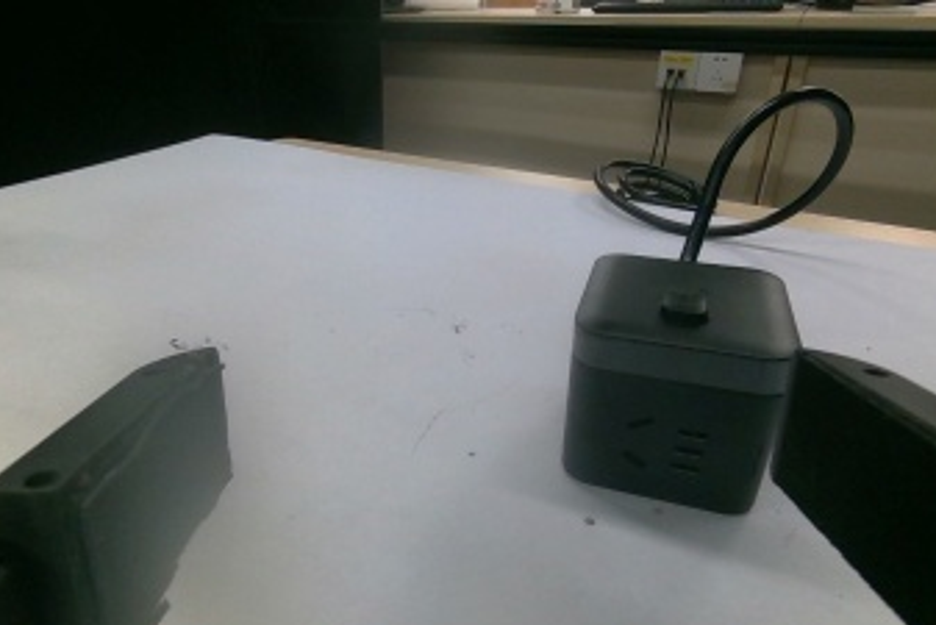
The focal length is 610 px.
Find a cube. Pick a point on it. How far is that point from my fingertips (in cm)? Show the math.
Where the fingertips would meet: pixel (491, 368), depth ≈ 11.2 cm
Cube: pixel (679, 381), depth ≈ 16.5 cm
Ahead = object depth − fingertip depth = 16.5 − 11.2 = 5.3 cm
Right of the fingertips ≈ 5.5 cm
Down from the fingertips ≈ 0.7 cm
Straight-line distance = √(ahead² + right² + down²) = √(5.3² + 5.5² + 0.7²) = 7.7 cm
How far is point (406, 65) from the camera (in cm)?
162.8
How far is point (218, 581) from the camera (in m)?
0.167
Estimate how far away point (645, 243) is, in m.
0.366
